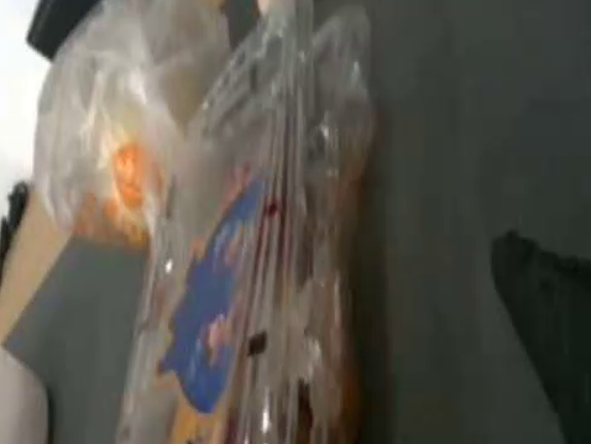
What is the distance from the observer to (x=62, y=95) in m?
0.31

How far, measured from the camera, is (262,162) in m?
0.21

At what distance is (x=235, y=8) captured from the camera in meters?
0.38

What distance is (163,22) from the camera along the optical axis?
0.30 m

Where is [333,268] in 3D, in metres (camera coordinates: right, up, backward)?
(0.011, -0.011, -0.194)

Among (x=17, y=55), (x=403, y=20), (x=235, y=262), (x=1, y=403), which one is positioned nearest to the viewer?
(x=235, y=262)

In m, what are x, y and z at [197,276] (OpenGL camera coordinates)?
(-0.035, -0.014, -0.211)

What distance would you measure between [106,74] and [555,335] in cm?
23.5

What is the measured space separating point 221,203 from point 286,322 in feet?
0.18

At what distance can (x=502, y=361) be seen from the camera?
15.7 cm

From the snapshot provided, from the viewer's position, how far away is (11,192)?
84.2 centimetres

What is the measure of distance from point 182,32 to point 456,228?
174 mm

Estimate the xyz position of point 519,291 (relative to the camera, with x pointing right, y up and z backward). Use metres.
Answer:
(0.041, -0.010, -0.122)

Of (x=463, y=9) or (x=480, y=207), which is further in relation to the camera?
(x=463, y=9)

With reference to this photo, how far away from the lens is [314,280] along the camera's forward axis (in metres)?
0.19

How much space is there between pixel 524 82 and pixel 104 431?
238 millimetres

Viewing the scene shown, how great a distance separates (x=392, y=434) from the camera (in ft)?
0.57

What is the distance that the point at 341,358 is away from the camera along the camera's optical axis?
18.1cm

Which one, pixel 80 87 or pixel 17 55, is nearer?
pixel 80 87

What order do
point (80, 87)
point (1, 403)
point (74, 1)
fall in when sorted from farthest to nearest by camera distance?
point (74, 1), point (1, 403), point (80, 87)

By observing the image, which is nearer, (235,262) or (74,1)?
(235,262)

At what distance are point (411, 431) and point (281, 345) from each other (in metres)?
0.04
